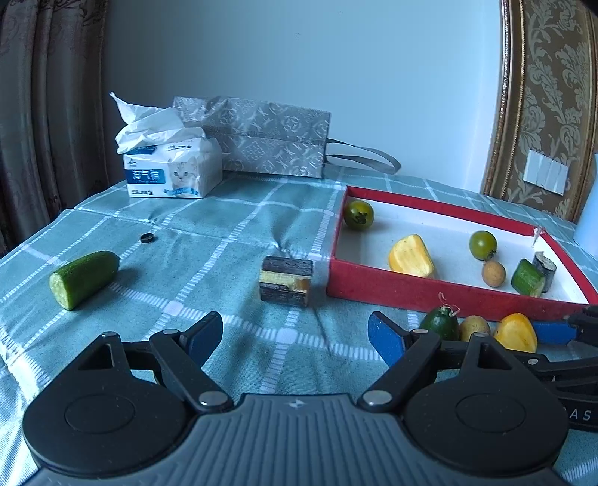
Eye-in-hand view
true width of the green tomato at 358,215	1.3 inches
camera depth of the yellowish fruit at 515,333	5.9 inches
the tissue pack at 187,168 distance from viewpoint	13.6 inches
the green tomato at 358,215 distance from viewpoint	11.7 inches
